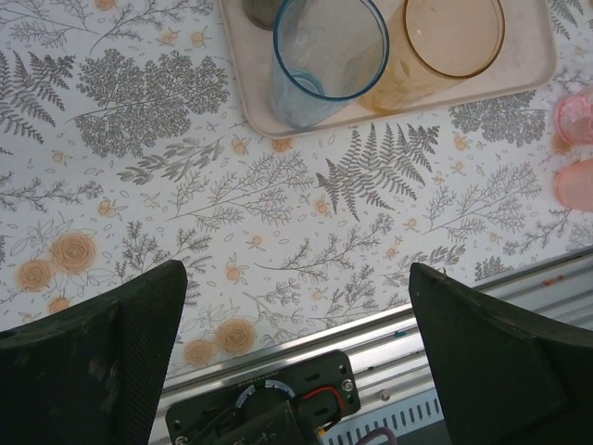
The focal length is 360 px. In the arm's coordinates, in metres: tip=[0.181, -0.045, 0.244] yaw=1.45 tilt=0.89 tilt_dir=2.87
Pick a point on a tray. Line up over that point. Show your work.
Tray: pixel (523, 67)
Going straight down, the gripper lands at: (259, 243)
Gap right in the image ≈ 0.317 m
Gap up in the image ≈ 0.208 m
Image right, in the arm's axes = (cos(yaw), sin(yaw)) = (cos(1.45), sin(1.45)) = (0.121, 0.993)
Image up, in the arm's axes = (-sin(yaw), cos(yaw)) = (-0.993, 0.121)
Move = gap right × image right + gap up × image up = 0.317 × (0.121, 0.993) + 0.208 × (-0.993, 0.121) = (-0.168, 0.340) m
New position = tip + move = (0.181, -0.045) + (-0.168, 0.340) = (0.013, 0.295) m
Length of the move = √((-0.168)² + 0.340²) = 0.379 m
Lined up already (within 0.02 m)? 0.379 ≥ 0.02, so no
